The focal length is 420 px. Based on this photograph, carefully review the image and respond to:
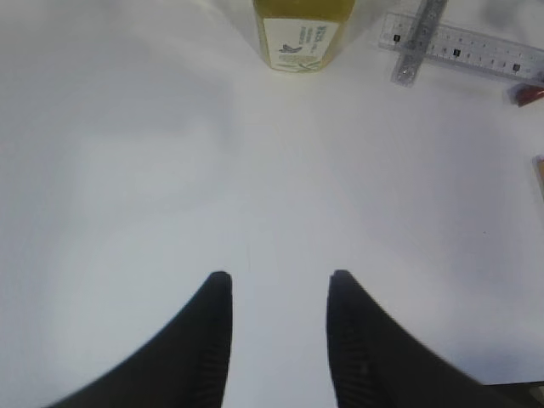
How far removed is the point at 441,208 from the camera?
1.194ft

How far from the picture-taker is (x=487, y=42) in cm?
35.6

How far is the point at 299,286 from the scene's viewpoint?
1.214 ft

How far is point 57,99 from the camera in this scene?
1.201 feet

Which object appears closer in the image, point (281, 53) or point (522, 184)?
point (281, 53)

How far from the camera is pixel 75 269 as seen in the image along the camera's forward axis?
14.69 inches

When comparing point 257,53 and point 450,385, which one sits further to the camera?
point 257,53

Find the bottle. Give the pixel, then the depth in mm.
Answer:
(303, 35), 261 mm

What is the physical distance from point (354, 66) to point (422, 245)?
0.542 feet

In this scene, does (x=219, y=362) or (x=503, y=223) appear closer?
(x=219, y=362)

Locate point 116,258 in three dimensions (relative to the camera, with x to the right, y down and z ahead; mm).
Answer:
(-137, 61, 372)

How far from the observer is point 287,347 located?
0.373m

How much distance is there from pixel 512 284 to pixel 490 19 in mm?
227

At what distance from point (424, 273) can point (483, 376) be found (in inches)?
4.12

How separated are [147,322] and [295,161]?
19.4 centimetres

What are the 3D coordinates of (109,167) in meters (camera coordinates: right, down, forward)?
(-0.143, -0.020, 0.368)

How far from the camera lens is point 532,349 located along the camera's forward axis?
36.8 cm

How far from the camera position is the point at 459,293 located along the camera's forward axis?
0.367 m
